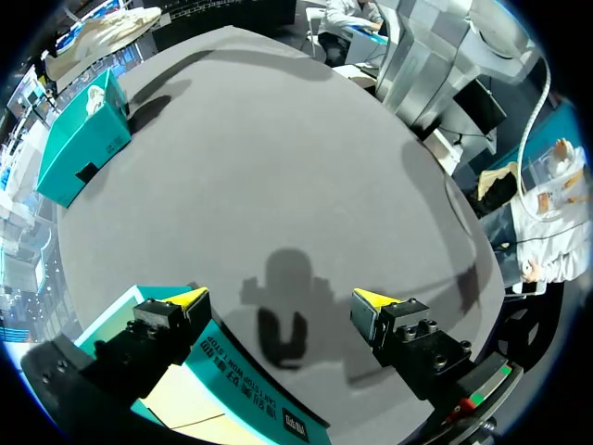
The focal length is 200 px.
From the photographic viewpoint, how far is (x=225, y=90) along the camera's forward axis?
1.334 ft

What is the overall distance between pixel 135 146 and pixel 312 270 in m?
0.483

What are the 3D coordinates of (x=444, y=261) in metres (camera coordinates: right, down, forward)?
(0.331, 0.088, 0.315)

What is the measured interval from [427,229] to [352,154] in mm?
223

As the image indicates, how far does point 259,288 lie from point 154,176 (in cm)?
30.2

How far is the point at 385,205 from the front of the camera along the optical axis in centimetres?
34.0

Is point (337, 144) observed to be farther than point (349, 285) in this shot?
Yes

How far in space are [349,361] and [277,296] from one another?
0.170 m

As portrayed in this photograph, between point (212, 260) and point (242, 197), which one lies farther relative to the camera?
point (242, 197)

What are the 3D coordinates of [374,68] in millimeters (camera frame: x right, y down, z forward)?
(529, -946, 851)

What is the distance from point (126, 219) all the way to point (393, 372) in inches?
23.42

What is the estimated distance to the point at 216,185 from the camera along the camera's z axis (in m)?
0.326

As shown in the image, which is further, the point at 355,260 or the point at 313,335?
the point at 355,260

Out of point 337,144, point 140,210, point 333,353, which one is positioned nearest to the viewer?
point 333,353

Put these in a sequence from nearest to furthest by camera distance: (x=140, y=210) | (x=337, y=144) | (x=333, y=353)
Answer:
(x=333, y=353), (x=140, y=210), (x=337, y=144)

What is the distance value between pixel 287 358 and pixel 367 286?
173mm

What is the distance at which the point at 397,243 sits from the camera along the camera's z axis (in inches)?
12.59

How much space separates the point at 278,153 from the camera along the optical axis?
355 millimetres

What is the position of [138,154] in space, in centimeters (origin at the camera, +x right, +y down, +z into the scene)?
(-34.9, -15.4, 33.5)

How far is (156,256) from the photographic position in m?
0.280

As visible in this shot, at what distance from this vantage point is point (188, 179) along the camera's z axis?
32.6 cm

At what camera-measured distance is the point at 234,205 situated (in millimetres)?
319

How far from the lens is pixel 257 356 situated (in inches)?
9.77
